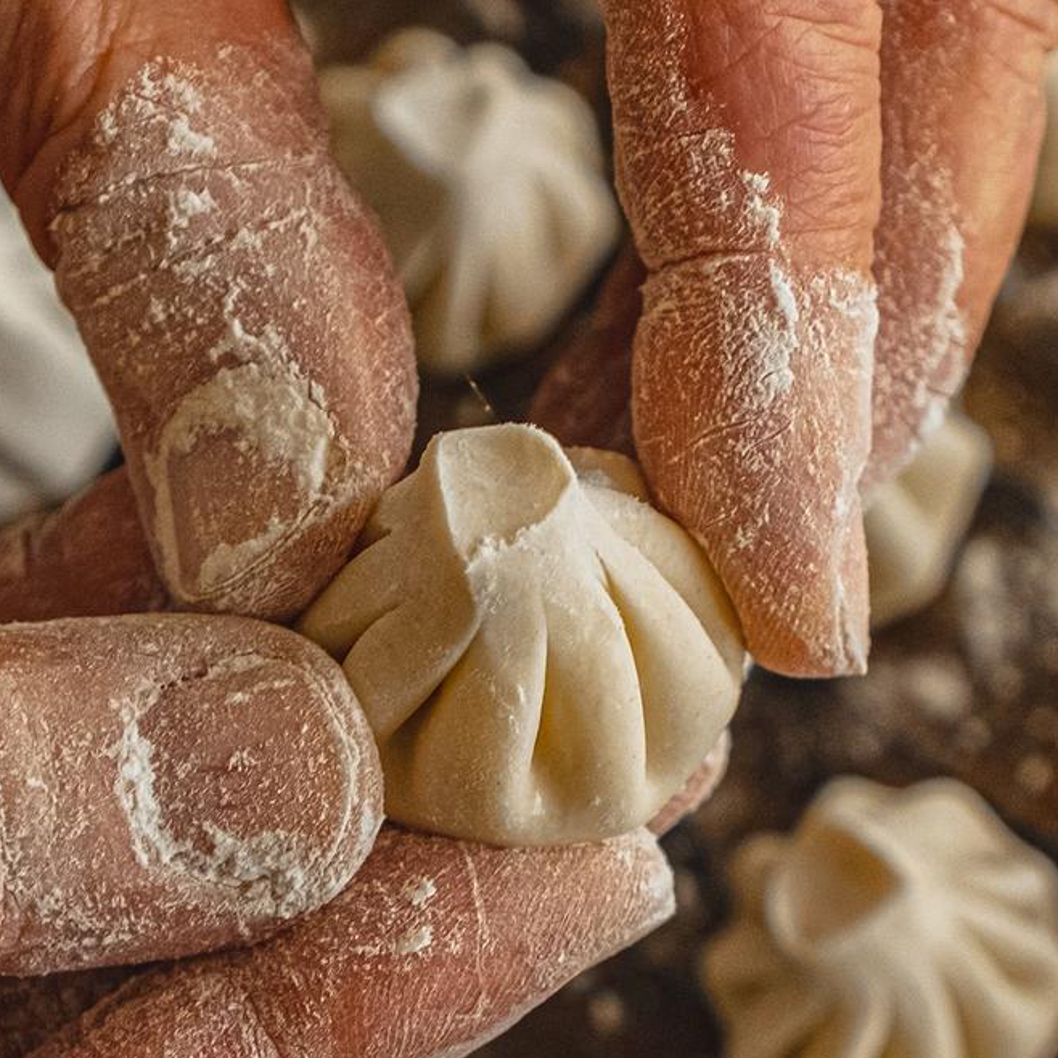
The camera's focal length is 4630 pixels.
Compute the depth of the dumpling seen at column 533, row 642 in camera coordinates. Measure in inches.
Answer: 12.0 in
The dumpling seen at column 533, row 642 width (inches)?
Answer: 1.1 in
